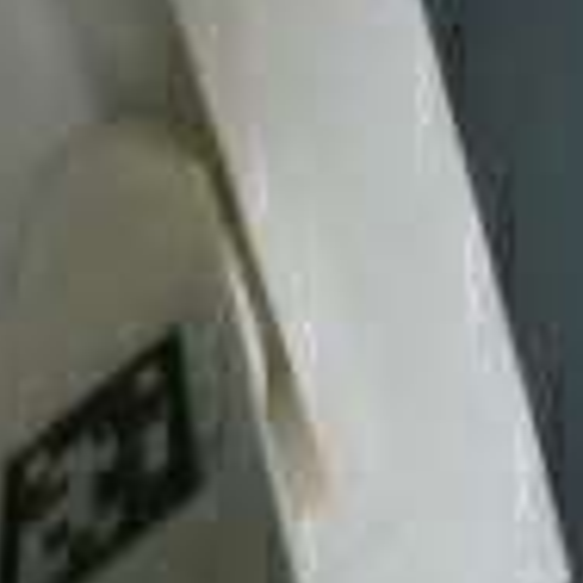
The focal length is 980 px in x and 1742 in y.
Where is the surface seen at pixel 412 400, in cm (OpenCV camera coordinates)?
(1.6, 0.8, 13.4)

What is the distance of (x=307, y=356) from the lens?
12.9 cm

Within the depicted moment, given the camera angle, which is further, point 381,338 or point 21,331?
point 381,338

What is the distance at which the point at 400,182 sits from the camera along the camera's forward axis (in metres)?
0.127

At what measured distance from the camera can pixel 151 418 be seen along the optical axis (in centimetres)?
9.4

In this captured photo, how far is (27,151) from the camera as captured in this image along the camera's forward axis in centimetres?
14.2

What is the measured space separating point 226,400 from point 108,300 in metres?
0.022

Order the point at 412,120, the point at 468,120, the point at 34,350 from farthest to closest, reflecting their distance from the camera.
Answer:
1. the point at 468,120
2. the point at 412,120
3. the point at 34,350

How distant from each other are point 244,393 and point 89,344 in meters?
0.022

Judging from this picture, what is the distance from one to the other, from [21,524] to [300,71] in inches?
1.89

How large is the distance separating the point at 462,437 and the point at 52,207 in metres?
0.060

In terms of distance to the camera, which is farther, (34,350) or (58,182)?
(58,182)

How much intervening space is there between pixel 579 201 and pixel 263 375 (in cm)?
6.3

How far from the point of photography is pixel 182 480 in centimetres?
8.6

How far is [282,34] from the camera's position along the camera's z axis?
0.120m

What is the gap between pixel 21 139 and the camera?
0.465 feet

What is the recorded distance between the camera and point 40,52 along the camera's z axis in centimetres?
14.0

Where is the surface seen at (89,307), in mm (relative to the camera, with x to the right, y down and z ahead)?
(-21, 1, 102)

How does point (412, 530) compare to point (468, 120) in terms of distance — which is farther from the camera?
point (468, 120)

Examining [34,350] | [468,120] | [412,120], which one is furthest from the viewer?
[468,120]

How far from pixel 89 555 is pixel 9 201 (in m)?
0.066

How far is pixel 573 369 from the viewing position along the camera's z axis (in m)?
0.173

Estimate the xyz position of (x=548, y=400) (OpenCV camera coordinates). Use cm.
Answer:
(4.3, 1.0, 17.3)
